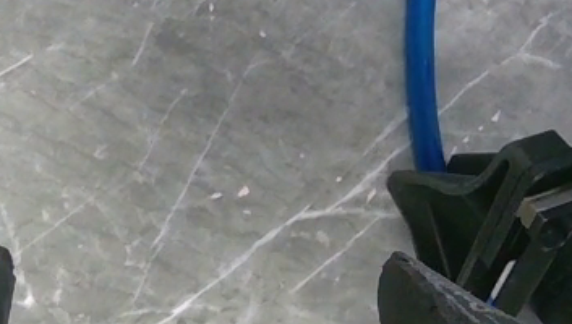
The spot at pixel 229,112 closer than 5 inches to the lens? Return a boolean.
False

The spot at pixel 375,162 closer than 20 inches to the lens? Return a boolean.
True

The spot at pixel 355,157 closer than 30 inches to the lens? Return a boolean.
True

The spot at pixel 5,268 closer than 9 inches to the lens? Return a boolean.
True

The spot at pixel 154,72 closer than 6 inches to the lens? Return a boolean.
False

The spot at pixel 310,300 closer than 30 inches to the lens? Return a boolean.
True

